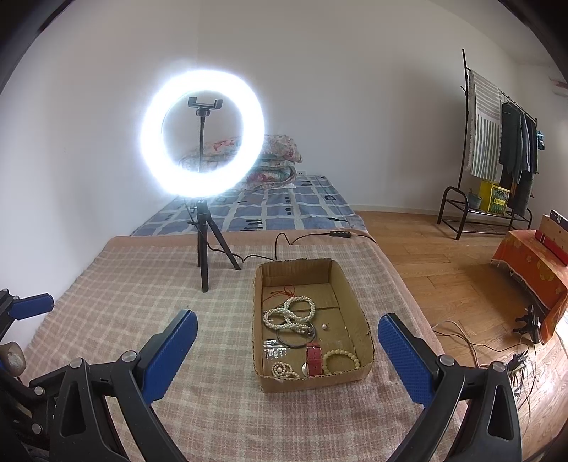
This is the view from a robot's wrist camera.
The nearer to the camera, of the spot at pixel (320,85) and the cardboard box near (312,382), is the cardboard box near (312,382).
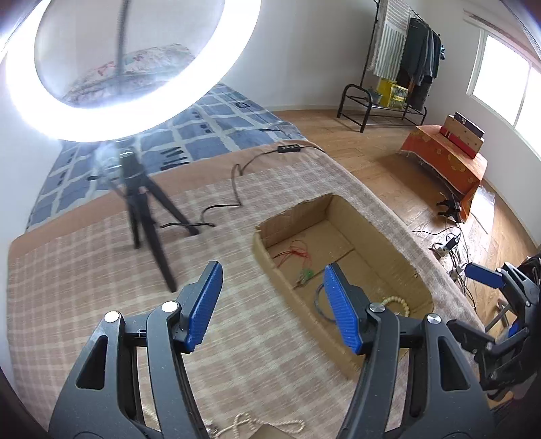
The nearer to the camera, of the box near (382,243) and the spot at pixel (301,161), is the box near (382,243).
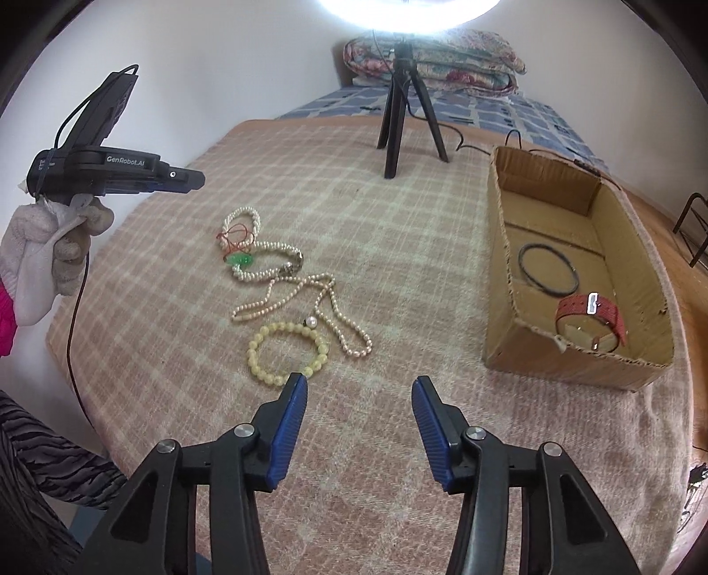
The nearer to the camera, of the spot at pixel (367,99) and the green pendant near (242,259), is the green pendant near (242,259).
